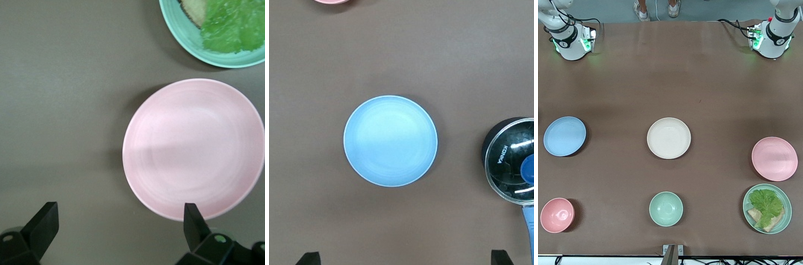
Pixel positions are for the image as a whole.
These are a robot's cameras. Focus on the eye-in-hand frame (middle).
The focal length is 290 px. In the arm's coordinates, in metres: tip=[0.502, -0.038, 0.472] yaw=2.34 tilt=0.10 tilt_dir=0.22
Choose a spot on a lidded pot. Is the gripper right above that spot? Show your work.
Lidded pot: at (529, 162)
Spot straight below the gripper: (429, 135)
Gap right in the image: about 0.178 m
Gap up in the image: about -0.029 m
Image right, in the arm's axes = (cos(yaw), sin(yaw)) = (cos(2.34), sin(2.34)) = (-0.696, 0.718)
Image up, in the arm's axes = (-sin(yaw), cos(yaw)) = (-0.718, -0.696)
Move = gap right * image right + gap up * image up = 0.178 * (-0.696, 0.718) + (-0.029) * (-0.718, -0.696) = (-0.103, 0.148) m
Target = tip + move = (0.502, -0.038) + (-0.103, 0.148) = (0.399, 0.110) m
Length of the move = sqrt((-0.103)^2 + 0.148^2) = 0.180 m
Lined up (within 0.02 m)? 0.180 >= 0.02, so no
